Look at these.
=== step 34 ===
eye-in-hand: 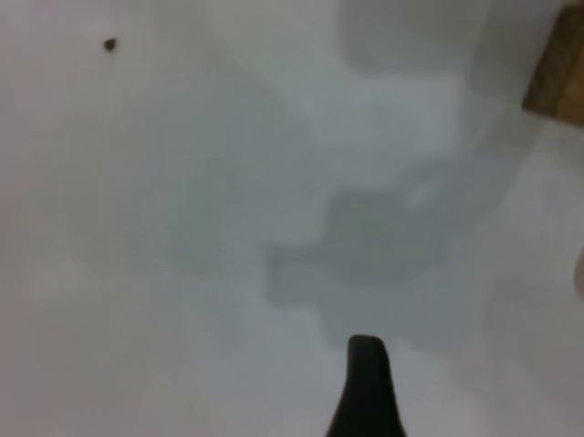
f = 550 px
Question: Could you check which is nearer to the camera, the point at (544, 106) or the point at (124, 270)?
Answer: the point at (544, 106)

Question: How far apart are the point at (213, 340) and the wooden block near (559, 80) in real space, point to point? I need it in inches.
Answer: ~5.3 inches

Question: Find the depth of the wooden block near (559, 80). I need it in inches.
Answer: ~5.9 inches

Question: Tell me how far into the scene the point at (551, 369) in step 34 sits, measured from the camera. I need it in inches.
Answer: ~7.2 inches

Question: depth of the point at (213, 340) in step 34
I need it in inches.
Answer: ~7.7 inches

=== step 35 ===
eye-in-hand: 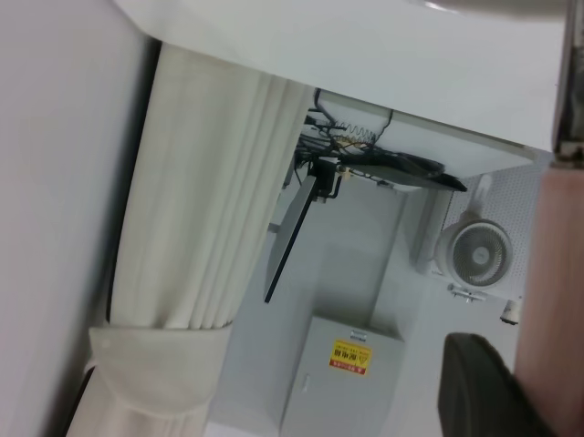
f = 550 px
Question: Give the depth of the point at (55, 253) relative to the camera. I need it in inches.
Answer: ~21.1 inches

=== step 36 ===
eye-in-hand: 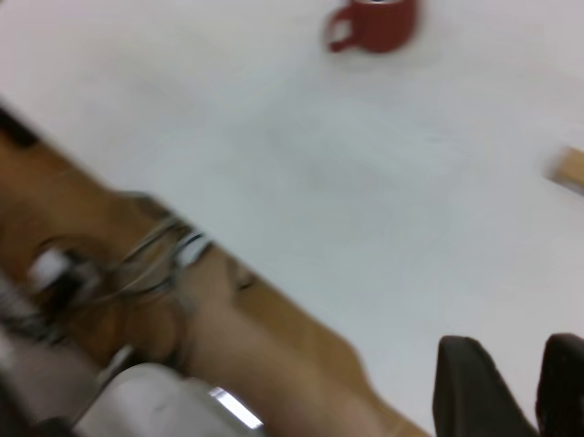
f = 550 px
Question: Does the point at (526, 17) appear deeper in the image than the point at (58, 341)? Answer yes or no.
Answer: no

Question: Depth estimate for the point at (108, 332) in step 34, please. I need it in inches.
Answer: ~7.9 inches

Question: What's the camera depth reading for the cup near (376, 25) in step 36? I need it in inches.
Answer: ~25.5 inches

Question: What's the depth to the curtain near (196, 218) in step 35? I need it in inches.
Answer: ~25.6 inches

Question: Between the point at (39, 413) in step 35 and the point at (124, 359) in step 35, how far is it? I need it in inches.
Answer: ~4.1 inches

